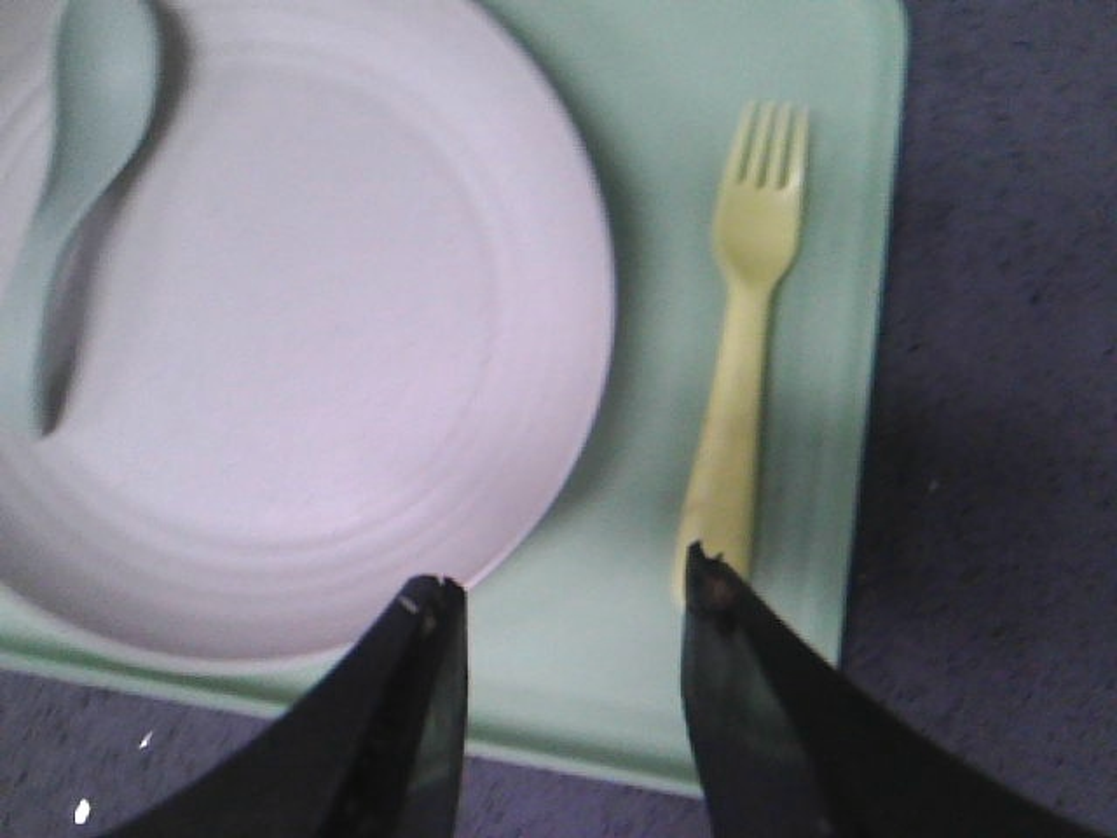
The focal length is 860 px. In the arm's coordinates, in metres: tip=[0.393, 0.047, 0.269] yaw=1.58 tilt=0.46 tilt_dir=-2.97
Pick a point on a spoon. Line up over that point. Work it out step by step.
Spoon: at (107, 60)
Going straight down, the gripper lands at: (611, 548)
Error right in the picture ≈ -0.155 m
Error up in the picture ≈ 0.159 m
Picture right, in the arm's axes = (cos(yaw), sin(yaw)) = (cos(1.58), sin(1.58)) = (-0.009, 1.000)
Picture up, in the arm's axes = (-sin(yaw), cos(yaw)) = (-1.000, -0.009)
Move = error right × picture right + error up × picture up = -0.155 × (-0.009, 1.000) + 0.159 × (-1.000, -0.009) = (-0.158, -0.156) m
New position = tip + move = (0.393, 0.047) + (-0.158, -0.156) = (0.235, -0.109) m
Length of the move = √((-0.158)² + (-0.156)²) = 0.222 m
Lined up before moving (within 0.02 m)? 0.222 ≥ 0.02, so no
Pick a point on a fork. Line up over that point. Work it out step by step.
Fork: at (758, 213)
Going straight down, the gripper lands at: (611, 548)
Error right in the picture ≈ 0.049 m
Error up in the picture ≈ 0.103 m
Picture right, in the arm's axes = (cos(yaw), sin(yaw)) = (cos(1.58), sin(1.58)) = (-0.009, 1.000)
Picture up, in the arm's axes = (-sin(yaw), cos(yaw)) = (-1.000, -0.009)
Move = error right × picture right + error up × picture up = 0.049 × (-0.009, 1.000) + 0.103 × (-1.000, -0.009) = (-0.103, 0.048) m
New position = tip + move = (0.393, 0.047) + (-0.103, 0.048) = (0.290, 0.095) m
Length of the move = √((-0.103)² + 0.048²) = 0.114 m
Lined up before moving (within 0.02 m)? 0.114 ≥ 0.02, so no
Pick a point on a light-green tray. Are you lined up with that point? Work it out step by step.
Light-green tray: at (576, 624)
Going straight down, the gripper lands at: (611, 548)
Error right in the picture ≈ -0.011 m
Error up in the picture ≈ -0.023 m
Picture right, in the arm's axes = (cos(yaw), sin(yaw)) = (cos(1.58), sin(1.58)) = (-0.009, 1.000)
Picture up, in the arm's axes = (-sin(yaw), cos(yaw)) = (-1.000, -0.009)
Move = error right × picture right + error up × picture up = -0.011 × (-0.009, 1.000) + (-0.023) × (-1.000, -0.009) = (0.023, -0.011) m
New position = tip + move = (0.393, 0.047) + (0.023, -0.011) = (0.416, 0.036) m
Length of the move = √(0.023² + (-0.011)²) = 0.025 m
Lined up (within 0.02 m)? 0.025 ≥ 0.02, so no
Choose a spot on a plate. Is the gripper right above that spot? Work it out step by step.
Plate: at (342, 283)
Going straight down, the gripper lands at: (611, 548)
Error right in the picture ≈ -0.083 m
Error up in the picture ≈ 0.087 m
Picture right, in the arm's axes = (cos(yaw), sin(yaw)) = (cos(1.58), sin(1.58)) = (-0.009, 1.000)
Picture up, in the arm's axes = (-sin(yaw), cos(yaw)) = (-1.000, -0.009)
Move = error right × picture right + error up × picture up = -0.083 × (-0.009, 1.000) + 0.087 × (-1.000, -0.009) = (-0.086, -0.084) m
New position = tip + move = (0.393, 0.047) + (-0.086, -0.084) = (0.307, -0.037) m
Length of the move = √((-0.086)² + (-0.084)²) = 0.120 m
Lined up (within 0.02 m)? 0.120 ≥ 0.02, so no
